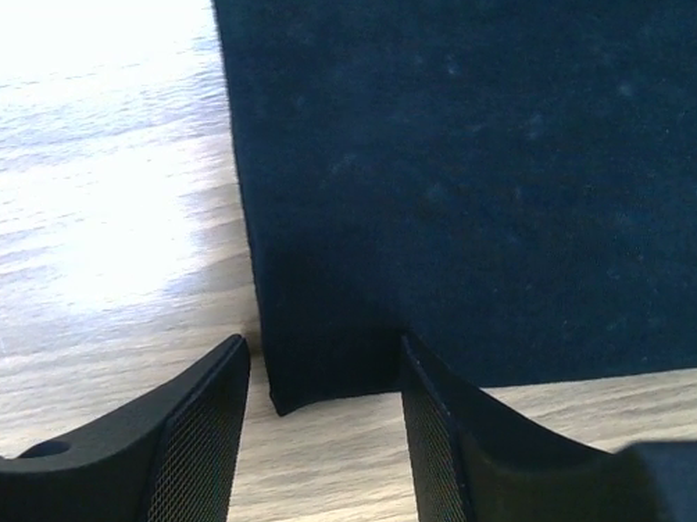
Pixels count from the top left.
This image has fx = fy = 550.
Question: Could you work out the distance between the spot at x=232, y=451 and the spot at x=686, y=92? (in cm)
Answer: 13.3 centimeters

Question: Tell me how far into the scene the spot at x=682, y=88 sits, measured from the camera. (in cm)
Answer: 12.5 centimeters

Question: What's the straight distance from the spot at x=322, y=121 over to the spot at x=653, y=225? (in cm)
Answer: 8.7 centimeters

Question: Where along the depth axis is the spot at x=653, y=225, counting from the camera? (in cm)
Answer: 13.7 centimeters

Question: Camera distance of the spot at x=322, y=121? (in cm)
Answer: 12.2 centimeters

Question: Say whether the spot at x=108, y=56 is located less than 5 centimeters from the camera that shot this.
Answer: No

